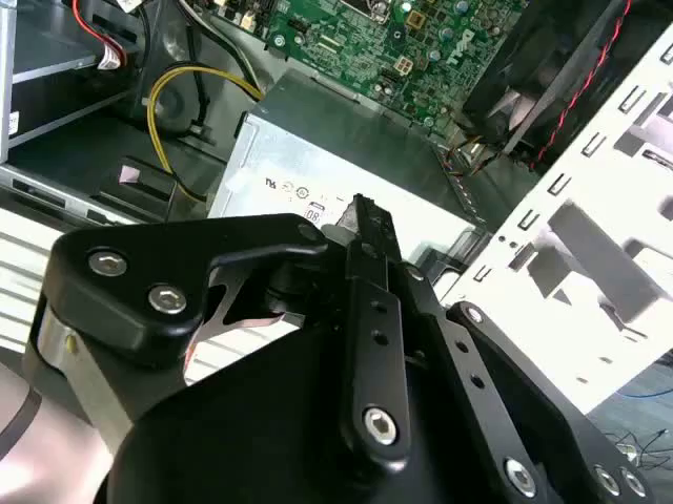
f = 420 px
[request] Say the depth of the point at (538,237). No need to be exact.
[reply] 400 millimeters
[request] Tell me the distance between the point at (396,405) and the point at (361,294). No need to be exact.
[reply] 31 millimeters
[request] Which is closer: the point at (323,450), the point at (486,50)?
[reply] the point at (323,450)
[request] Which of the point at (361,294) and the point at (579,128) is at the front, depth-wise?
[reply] the point at (361,294)
